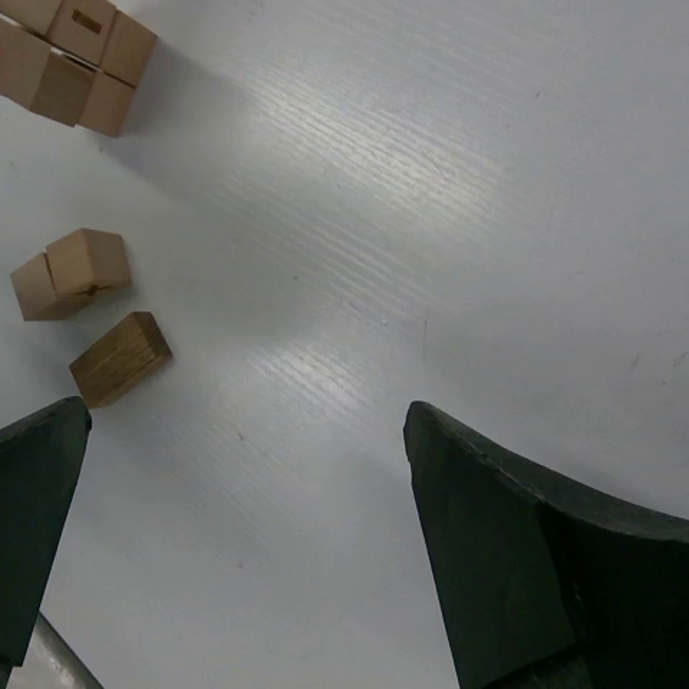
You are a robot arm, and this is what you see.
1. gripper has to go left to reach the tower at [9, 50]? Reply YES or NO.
YES
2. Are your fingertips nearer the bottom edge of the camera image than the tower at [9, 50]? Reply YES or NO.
YES
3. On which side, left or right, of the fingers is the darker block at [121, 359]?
left
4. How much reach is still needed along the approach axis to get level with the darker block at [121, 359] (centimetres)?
10.8 centimetres
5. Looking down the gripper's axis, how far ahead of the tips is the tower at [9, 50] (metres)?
0.173 metres
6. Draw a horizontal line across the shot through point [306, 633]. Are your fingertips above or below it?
above
